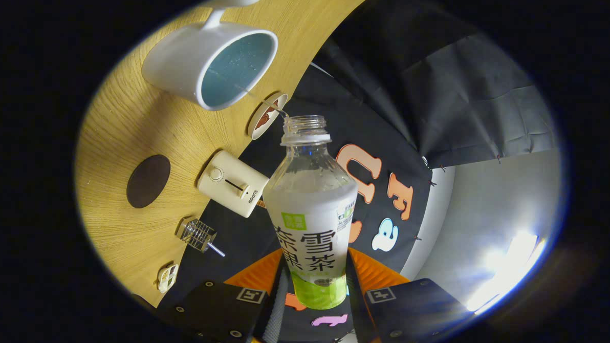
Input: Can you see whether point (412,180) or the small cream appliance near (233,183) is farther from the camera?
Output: point (412,180)
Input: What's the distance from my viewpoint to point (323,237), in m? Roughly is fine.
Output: 0.09
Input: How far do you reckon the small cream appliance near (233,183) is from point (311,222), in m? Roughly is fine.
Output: 0.31
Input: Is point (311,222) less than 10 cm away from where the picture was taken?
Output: Yes
